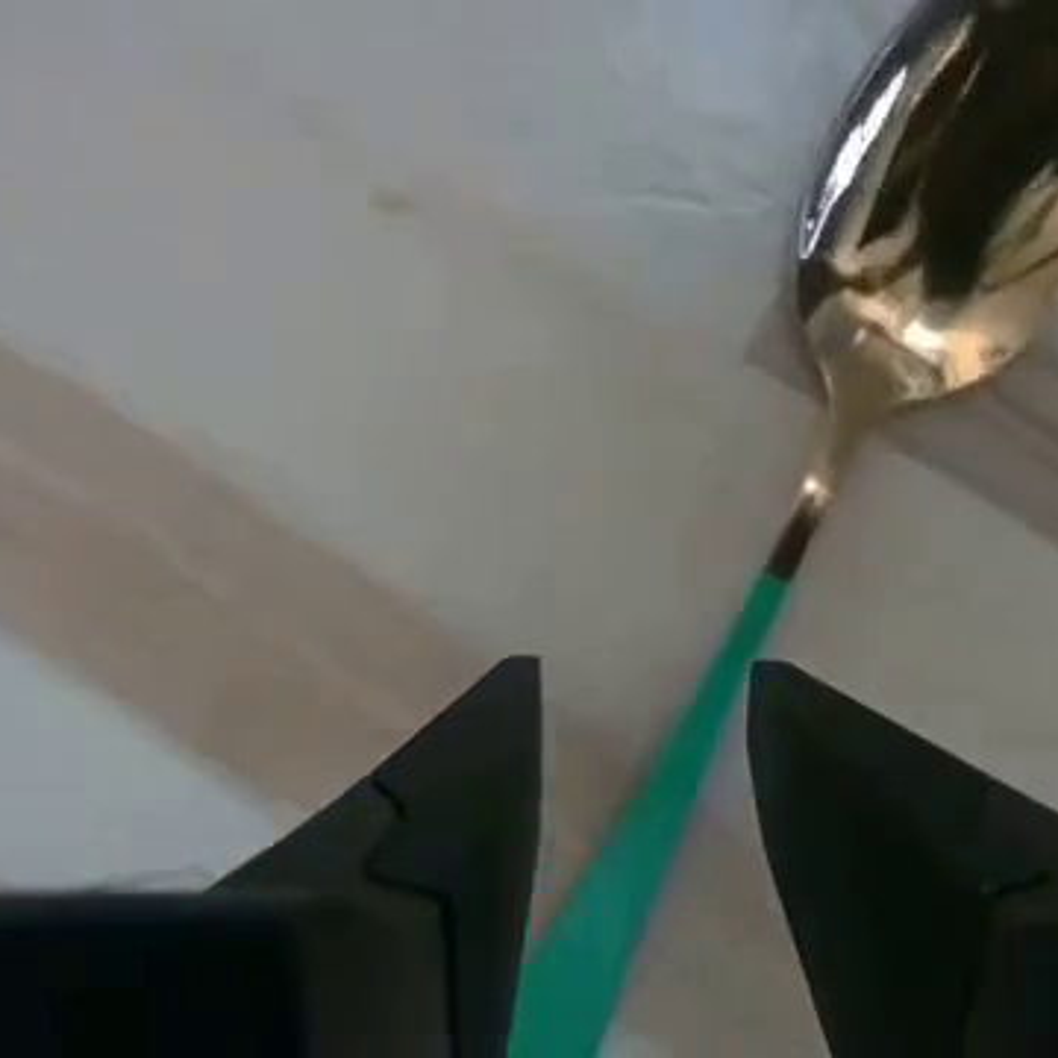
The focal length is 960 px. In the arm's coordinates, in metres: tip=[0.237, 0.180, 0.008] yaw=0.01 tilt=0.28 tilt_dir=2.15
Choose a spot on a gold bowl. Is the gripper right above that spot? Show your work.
Gold bowl: at (983, 177)
Going straight down, the gripper lands at: (657, 658)
Error right in the picture ≈ 0.038 m
Error up in the picture ≈ 0.060 m
Picture right, in the arm's axes = (cos(yaw), sin(yaw)) = (cos(0.01), sin(0.01)) = (1.000, 0.010)
Picture up, in the arm's axes = (-sin(yaw), cos(yaw)) = (-0.010, 1.000)
Move = error right × picture right + error up × picture up = 0.038 × (1.000, 0.010) + 0.060 × (-0.010, 1.000) = (0.037, 0.060) m
Target = tip + move = (0.237, 0.180) + (0.037, 0.060) = (0.274, 0.240) m
Distance to move = √(0.037² + 0.060²) = 0.070 m
Lined up (within 0.02 m)? 0.070 ≥ 0.02, so no
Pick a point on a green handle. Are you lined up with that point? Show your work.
Green handle: at (680, 771)
Going straight down, the gripper lands at: (657, 658)
Error right in the picture ≈ 0.004 m
Error up in the picture ≈ -0.016 m
Picture right, in the arm's axes = (cos(yaw), sin(yaw)) = (cos(0.01), sin(0.01)) = (1.000, 0.010)
Picture up, in the arm's axes = (-sin(yaw), cos(yaw)) = (-0.010, 1.000)
Move = error right × picture right + error up × picture up = 0.004 × (1.000, 0.010) + (-0.016) × (-0.010, 1.000) = (0.004, -0.016) m
Target = tip + move = (0.237, 0.180) + (0.004, -0.016) = (0.241, 0.164) m
Distance to move = √(0.004² + (-0.016)²) = 0.016 m
Lined up (within 0.02 m)? 0.016 < 0.02, so yes
